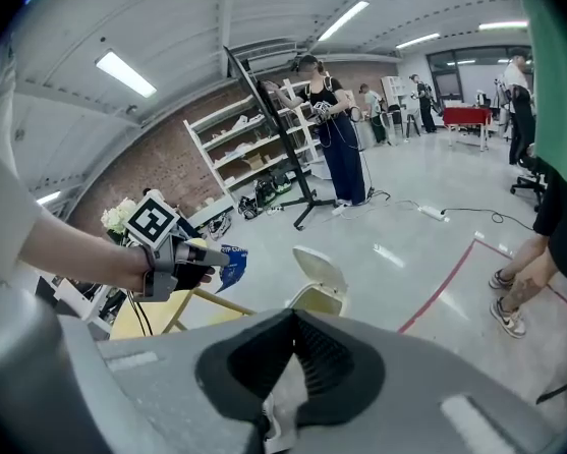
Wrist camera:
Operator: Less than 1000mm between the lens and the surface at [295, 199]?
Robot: no
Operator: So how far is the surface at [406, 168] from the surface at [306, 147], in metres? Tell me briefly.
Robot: Measured in 3D, the distance from the surface at [406, 168] to the surface at [306, 147] is 1.923m.
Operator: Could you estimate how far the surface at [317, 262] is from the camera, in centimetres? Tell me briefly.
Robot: Seen from the camera, the surface at [317, 262] lies at a depth of 44.6cm.
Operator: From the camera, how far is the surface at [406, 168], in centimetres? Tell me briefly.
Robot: Relative to the camera, the surface at [406, 168] sits at a depth of 184.0cm.
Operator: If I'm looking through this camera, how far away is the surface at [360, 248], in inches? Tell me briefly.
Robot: Measured from the camera, the surface at [360, 248] is 44.3in away.
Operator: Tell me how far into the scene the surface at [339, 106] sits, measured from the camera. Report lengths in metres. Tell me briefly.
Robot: From the viewpoint of this photo, the surface at [339, 106] is 1.139m away.
